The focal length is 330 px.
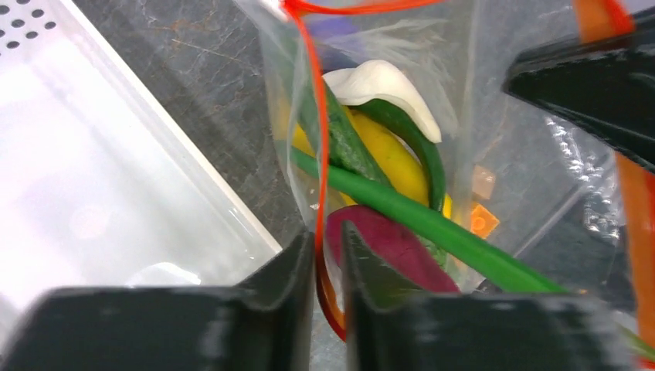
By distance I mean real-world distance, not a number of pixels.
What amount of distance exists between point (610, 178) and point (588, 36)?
45.7cm

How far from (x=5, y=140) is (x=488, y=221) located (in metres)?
0.435

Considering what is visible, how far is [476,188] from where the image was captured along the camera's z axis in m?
0.354

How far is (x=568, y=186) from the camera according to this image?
0.430m

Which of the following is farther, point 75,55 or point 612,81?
point 75,55

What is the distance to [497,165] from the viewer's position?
0.400 metres

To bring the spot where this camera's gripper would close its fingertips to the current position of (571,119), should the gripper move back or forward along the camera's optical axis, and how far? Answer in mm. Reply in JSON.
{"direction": "back", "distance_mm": 26}

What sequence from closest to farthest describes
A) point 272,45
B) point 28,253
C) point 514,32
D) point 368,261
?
point 368,261
point 28,253
point 272,45
point 514,32

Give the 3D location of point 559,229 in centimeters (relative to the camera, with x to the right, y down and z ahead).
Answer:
(28.6, 5.4, 41.8)

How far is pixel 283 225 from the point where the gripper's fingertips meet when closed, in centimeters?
18.1

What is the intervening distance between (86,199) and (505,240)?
432 mm

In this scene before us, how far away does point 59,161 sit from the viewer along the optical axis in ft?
0.893

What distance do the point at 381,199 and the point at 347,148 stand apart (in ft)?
0.112

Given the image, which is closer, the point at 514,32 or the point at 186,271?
the point at 186,271

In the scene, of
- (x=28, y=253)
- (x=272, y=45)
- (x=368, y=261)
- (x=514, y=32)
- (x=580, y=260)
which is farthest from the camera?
(x=514, y=32)

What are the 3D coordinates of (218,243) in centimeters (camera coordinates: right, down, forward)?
(-10.3, 5.1, 30.3)

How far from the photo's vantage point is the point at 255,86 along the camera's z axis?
32.4cm

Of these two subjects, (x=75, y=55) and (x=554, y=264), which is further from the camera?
(x=554, y=264)

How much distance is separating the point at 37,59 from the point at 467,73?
420mm

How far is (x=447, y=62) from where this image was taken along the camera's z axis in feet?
1.270

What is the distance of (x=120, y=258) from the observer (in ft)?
0.923

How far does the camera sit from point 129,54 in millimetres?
293

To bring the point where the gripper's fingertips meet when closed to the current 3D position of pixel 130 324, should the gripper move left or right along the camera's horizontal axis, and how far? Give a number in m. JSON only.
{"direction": "left", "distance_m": 0.017}

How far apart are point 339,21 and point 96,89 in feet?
0.772

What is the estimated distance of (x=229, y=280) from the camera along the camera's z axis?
0.304 m

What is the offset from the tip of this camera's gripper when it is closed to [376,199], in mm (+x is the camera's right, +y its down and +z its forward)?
(25, -12, 27)

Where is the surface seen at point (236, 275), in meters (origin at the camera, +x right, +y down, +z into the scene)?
(-0.088, 0.082, 0.306)
